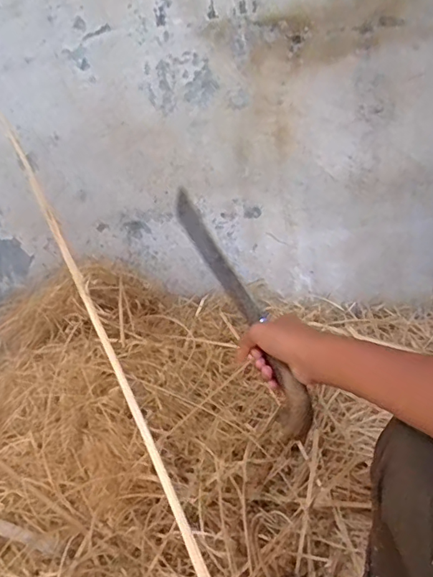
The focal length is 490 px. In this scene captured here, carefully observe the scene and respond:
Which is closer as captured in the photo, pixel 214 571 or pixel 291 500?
pixel 214 571

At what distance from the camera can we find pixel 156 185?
3.590 ft

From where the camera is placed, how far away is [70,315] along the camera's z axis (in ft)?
3.69

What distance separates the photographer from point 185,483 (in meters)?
0.85

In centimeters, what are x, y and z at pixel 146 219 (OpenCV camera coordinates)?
(-15.9, -15.6, 115.1)

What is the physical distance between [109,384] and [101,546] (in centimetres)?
31.6

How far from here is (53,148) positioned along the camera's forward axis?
3.496 feet

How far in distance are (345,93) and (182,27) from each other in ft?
1.07

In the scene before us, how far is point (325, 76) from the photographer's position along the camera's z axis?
946mm

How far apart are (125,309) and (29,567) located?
535 mm

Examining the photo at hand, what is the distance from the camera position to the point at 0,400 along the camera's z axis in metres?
1.12

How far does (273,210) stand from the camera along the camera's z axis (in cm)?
112.3

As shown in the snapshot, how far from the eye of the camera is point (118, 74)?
982mm

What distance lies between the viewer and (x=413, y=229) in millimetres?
1127

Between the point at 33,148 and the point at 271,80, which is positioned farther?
the point at 33,148

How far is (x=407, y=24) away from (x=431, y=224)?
0.42 m

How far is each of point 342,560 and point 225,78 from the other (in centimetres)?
91.1

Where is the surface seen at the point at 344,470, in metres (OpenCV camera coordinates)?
(0.238, 0.341, 0.866)

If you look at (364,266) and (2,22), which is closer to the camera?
(2,22)

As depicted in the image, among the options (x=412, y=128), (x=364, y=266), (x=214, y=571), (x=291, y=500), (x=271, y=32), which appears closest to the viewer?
(x=214, y=571)

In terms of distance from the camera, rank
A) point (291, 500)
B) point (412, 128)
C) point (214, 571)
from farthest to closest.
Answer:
point (412, 128) → point (291, 500) → point (214, 571)

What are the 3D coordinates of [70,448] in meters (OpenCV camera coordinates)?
(-0.284, 0.314, 0.946)

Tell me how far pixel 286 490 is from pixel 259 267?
535mm
